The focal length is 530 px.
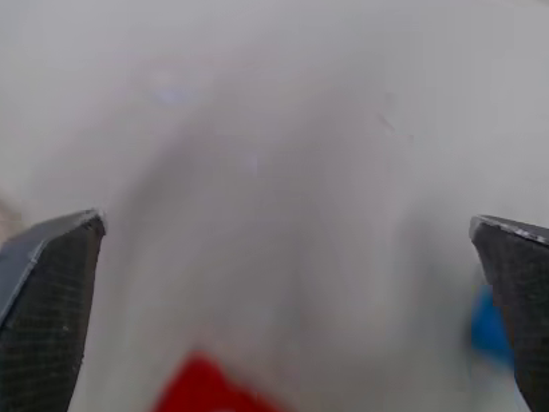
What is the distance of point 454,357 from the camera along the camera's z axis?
0.393 ft

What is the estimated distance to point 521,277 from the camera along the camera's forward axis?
9.1cm

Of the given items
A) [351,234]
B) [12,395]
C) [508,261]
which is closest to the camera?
[12,395]

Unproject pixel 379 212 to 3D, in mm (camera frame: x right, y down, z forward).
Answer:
(26, 1, 138)

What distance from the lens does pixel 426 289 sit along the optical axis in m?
0.128

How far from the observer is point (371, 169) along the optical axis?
0.143m

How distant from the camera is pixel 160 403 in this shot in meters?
0.103

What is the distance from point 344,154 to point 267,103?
0.088 feet

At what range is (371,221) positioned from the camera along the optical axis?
13.6 cm

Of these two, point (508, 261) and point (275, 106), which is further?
point (275, 106)

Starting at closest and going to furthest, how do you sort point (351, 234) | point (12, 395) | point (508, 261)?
point (12, 395) → point (508, 261) → point (351, 234)

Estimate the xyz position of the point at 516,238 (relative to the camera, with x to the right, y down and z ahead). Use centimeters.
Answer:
(4.0, 0.5, 9.4)

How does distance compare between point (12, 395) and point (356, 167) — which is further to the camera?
point (356, 167)

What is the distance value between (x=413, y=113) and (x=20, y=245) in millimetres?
113

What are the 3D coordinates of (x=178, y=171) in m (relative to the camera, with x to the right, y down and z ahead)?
(-0.026, -0.009, 0.141)

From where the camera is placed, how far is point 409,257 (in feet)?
0.432

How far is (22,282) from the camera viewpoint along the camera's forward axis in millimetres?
65

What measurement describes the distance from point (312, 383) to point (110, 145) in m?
0.083

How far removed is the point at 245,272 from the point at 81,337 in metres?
0.050

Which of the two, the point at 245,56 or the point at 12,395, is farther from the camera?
the point at 245,56

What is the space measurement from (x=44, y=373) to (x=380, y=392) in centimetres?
7.3

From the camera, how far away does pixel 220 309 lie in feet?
0.402

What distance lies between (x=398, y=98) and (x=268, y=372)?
85 millimetres
